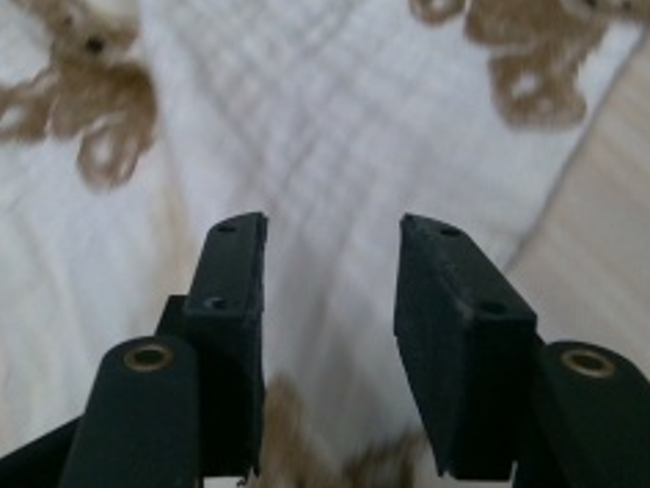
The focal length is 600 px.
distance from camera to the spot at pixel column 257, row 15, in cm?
Its depth is about 18.4 centimetres.
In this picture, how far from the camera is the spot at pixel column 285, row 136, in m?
0.167 metres, roughly.
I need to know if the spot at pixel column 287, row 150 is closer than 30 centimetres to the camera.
yes
